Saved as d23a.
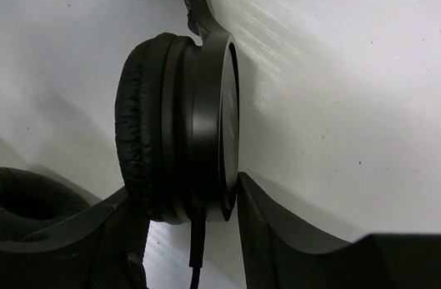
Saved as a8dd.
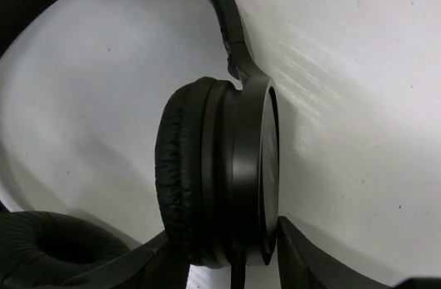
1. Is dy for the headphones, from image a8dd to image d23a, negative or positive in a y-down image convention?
negative
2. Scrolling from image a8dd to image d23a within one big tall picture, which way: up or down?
down
